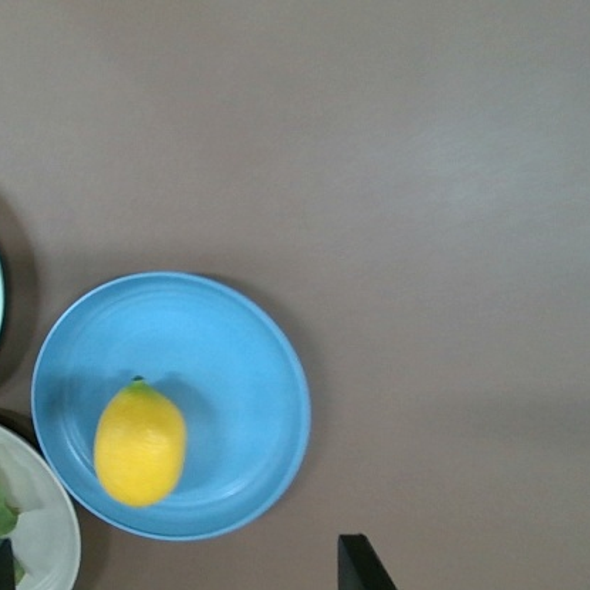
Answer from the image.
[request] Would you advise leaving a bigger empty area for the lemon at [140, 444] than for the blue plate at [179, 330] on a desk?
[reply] no
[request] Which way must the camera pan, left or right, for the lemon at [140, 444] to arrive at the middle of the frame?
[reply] left
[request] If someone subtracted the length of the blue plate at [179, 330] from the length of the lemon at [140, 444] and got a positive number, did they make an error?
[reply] yes
